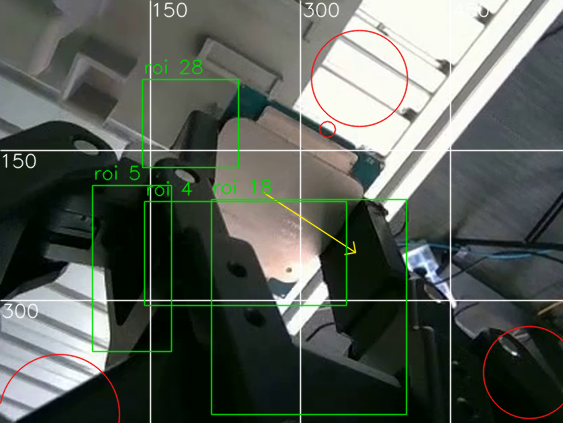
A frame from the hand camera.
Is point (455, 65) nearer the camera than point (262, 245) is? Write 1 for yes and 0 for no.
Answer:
0
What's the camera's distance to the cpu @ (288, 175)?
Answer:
14.2 cm or so.
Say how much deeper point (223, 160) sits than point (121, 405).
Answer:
by 7.4 cm
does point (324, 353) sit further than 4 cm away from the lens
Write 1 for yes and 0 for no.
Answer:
1
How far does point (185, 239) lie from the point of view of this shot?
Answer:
Point (185, 239) sits about 8.8 cm away.
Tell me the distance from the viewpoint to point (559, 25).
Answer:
It's about 119.1 cm away.
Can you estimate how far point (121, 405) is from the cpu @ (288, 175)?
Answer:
Just about 8.7 cm.
